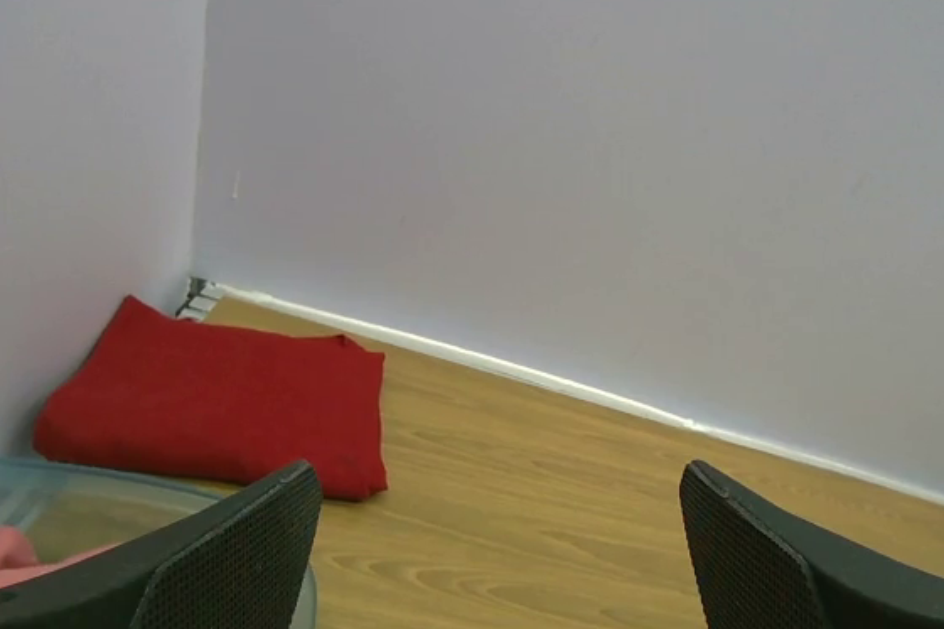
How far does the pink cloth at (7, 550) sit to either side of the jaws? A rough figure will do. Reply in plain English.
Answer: Looks like 27 centimetres to the left.
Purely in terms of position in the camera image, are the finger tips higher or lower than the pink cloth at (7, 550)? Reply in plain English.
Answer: In the camera image, the finger tips appear higher than the pink cloth at (7, 550).
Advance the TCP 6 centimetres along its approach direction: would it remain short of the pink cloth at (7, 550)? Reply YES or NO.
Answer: YES
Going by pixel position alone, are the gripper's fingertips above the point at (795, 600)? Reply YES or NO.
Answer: YES.
